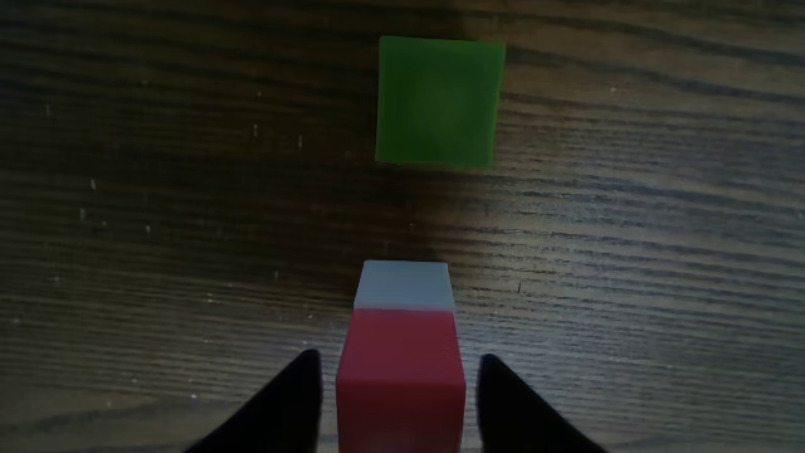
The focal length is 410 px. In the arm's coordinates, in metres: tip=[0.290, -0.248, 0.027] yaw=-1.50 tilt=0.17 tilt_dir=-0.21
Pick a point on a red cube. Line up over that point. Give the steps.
Red cube: at (400, 390)
Spot straight below the gripper: (394, 378)
Gap right in the picture: about 0.002 m
Gap up in the picture: about 0.010 m (measured in the arm's xy plane; from this camera angle, the point appears below the landing spot)
Picture right, in the arm's axes = (cos(yaw), sin(yaw)) = (cos(-1.50), sin(-1.50)) = (0.071, -0.997)
Picture up, in the arm's axes = (-sin(yaw), cos(yaw)) = (0.997, 0.071)
Move = gap right * picture right + gap up * picture up = 0.002 * (0.071, -0.997) + 0.010 * (0.997, 0.071) = (0.010, -0.001) m
New position = tip + move = (0.290, -0.248) + (0.010, -0.001) = (0.300, -0.249) m
Distance to move = sqrt(0.010^2 + (-0.001)^2) = 0.010 m
Lined up to begin with (within 0.02 m)? 0.010 < 0.02, so yes
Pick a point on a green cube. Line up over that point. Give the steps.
Green cube: at (440, 101)
Spot straight below the gripper: (394, 378)
Gap right in the picture: about 0.011 m
Gap up in the picture: about 0.063 m
Picture right, in the arm's axes = (cos(yaw), sin(yaw)) = (cos(-1.50), sin(-1.50)) = (0.071, -0.997)
Picture up, in the arm's axes = (-sin(yaw), cos(yaw)) = (0.997, 0.071)
Move = gap right * picture right + gap up * picture up = 0.011 * (0.071, -0.997) + 0.063 * (0.997, 0.071) = (0.064, -0.006) m
New position = tip + move = (0.290, -0.248) + (0.064, -0.006) = (0.354, -0.254) m
Distance to move = sqrt(0.064^2 + (-0.006)^2) = 0.064 m
Lined up to begin with (within 0.02 m)? 0.064 >= 0.02, so no
